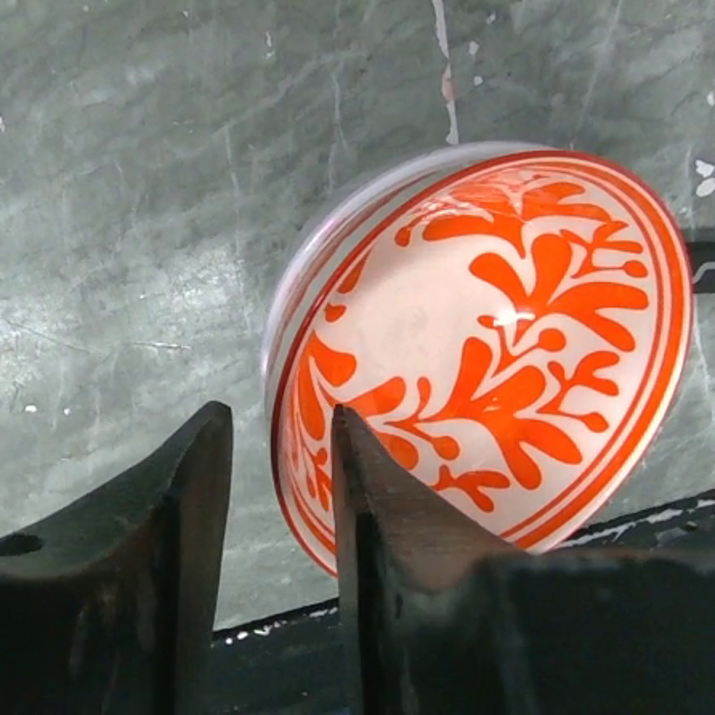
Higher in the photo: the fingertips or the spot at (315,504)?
the fingertips
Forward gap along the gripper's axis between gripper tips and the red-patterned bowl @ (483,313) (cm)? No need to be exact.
5
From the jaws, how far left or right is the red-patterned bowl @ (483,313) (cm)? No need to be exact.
6 to the right
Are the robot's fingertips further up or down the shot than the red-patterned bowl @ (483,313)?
down
